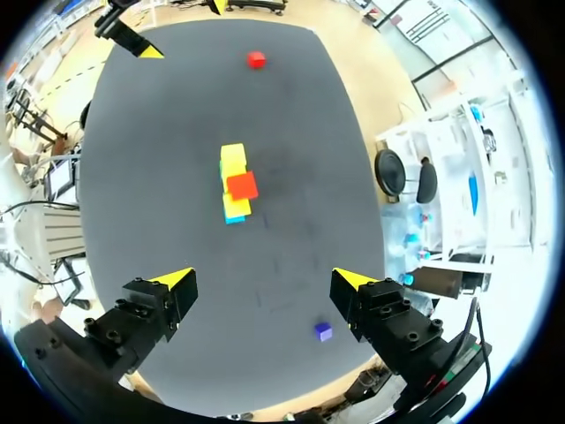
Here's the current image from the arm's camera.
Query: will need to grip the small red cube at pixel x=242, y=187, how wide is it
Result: Approx. 1.3 inches.
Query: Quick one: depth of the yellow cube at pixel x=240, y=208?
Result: Approx. 9.4 inches.
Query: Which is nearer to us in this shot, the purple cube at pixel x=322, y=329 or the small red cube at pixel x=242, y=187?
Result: The small red cube.
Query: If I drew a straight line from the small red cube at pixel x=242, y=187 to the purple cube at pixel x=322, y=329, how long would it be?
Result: Approx. 13.7 inches.
